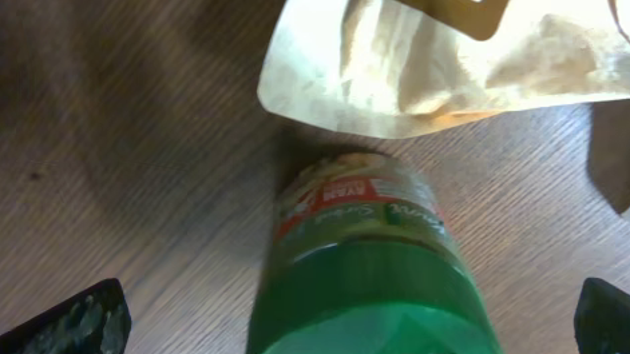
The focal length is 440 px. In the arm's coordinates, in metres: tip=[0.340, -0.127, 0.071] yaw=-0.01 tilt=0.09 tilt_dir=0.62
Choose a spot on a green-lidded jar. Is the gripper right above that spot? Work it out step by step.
Green-lidded jar: at (368, 315)
Going straight down, the gripper lands at: (353, 299)
Error right in the image ≈ 0.003 m
Error up in the image ≈ -0.002 m
Image right, in the arm's axes = (cos(yaw), sin(yaw)) = (cos(-0.01), sin(-0.01)) = (1.000, -0.010)
Image up, in the arm's axes = (-sin(yaw), cos(yaw)) = (0.010, 1.000)
Move = error right * image right + error up * image up = 0.003 * (1.000, -0.010) + (-0.002) * (0.010, 1.000) = (0.003, -0.002) m
New position = tip + move = (0.340, -0.127) + (0.003, -0.002) = (0.343, -0.129) m
Distance to move = sqrt(0.003^2 + (-0.002)^2) = 0.004 m
Lined up (within 0.02 m)? 0.004 < 0.02, so yes
